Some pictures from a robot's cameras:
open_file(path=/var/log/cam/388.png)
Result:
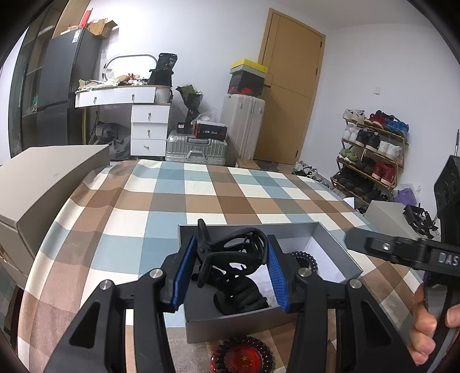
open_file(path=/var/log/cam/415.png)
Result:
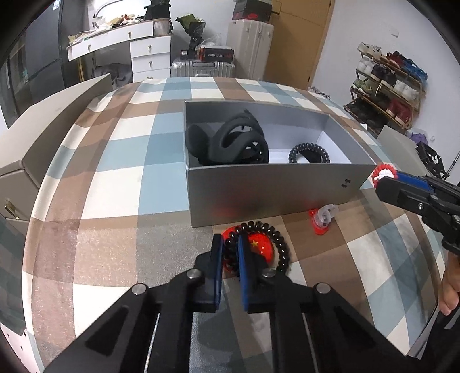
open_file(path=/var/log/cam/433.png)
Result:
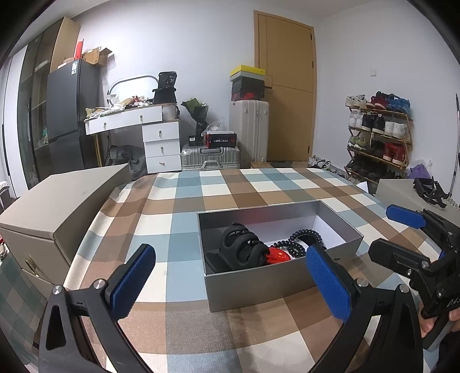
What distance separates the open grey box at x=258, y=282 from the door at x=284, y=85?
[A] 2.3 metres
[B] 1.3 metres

[A]

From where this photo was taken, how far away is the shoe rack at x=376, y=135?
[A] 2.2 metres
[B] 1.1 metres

[B]

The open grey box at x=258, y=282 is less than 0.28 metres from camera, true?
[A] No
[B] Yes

[B]

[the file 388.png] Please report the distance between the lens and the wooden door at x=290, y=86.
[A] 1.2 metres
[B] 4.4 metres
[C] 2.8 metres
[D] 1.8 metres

[D]

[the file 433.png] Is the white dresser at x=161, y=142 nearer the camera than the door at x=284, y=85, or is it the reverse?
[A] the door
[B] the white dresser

[B]

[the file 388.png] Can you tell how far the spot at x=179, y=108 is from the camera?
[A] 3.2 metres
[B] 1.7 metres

[B]

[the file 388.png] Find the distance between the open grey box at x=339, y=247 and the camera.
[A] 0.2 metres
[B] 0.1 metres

[A]

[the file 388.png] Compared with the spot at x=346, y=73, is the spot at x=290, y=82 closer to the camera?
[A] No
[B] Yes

[A]

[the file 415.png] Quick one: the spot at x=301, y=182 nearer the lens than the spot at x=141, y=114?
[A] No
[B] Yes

[B]

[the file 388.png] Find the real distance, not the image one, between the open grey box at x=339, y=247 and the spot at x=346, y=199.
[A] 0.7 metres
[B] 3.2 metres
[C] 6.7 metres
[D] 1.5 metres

[A]

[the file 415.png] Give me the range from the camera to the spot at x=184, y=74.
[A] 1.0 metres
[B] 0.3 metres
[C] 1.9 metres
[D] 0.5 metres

[A]

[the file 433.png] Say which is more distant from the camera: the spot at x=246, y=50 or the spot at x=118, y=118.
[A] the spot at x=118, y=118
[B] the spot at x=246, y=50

[B]

